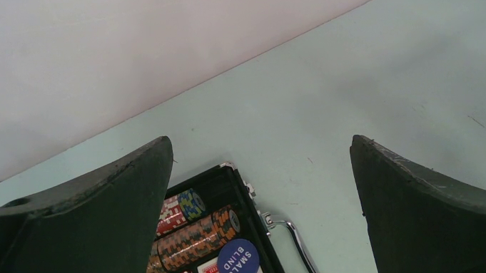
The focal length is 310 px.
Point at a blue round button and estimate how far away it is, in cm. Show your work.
Pixel: (238, 261)
Endpoints: (218, 257), (258, 257)
Apparent size = 258 - 218 = 40 px
Physical size ~ 4.6 cm
Depth = focal length * physical size / apparent size = 310 * 4.6 / 40 = 35.6 cm
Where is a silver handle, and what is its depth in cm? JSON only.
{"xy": [274, 221], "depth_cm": 38.2}
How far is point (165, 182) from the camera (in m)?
0.139
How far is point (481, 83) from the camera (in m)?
0.468
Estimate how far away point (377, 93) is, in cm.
48.7
